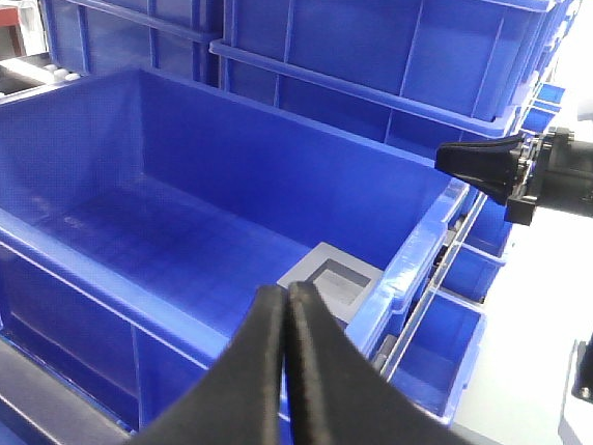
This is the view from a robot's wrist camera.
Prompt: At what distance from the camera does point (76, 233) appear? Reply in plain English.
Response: The distance from the camera to point (76, 233) comes out to 0.637 m.

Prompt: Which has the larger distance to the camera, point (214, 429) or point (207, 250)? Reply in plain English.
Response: Looking at point (214, 429) and point (207, 250), the one further back is point (207, 250).

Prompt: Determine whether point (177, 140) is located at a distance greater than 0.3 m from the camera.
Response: yes

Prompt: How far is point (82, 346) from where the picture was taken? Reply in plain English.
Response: The camera is separated from point (82, 346) by 0.419 m.

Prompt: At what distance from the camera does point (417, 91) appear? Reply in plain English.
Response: The range from the camera to point (417, 91) is 0.682 m.

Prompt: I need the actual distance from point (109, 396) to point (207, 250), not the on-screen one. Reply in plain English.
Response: The distance from point (109, 396) to point (207, 250) is 0.242 m.

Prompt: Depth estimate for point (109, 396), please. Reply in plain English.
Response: The camera sees point (109, 396) at a depth of 0.426 m.

